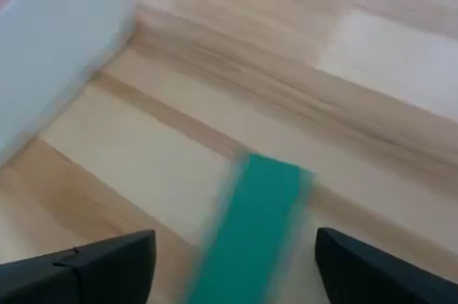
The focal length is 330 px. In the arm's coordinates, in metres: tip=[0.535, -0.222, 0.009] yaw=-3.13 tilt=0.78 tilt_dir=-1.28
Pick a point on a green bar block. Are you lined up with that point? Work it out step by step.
Green bar block: at (238, 259)
Where the gripper would land if it went straight down: (236, 246)
Offset right in the image: about 0.001 m
Offset up in the image: about -0.004 m
Image right, in the arm's axes = (cos(yaw), sin(yaw)) = (cos(-3.13), sin(-3.13)) = (-1.000, -0.012)
Image up, in the arm's axes = (-sin(yaw), cos(yaw)) = (0.012, -1.000)
Move = offset right * image right + offset up * image up = 0.001 * (-1.000, -0.012) + (-0.004) * (0.012, -1.000) = (-0.001, 0.004) m
New position = tip + move = (0.535, -0.222) + (-0.001, 0.004) = (0.534, -0.218) m
Length of the move = sqrt((-0.001)^2 + 0.004^2) = 0.004 m
Lined up (within 0.02 m)? 0.004 < 0.02, so yes
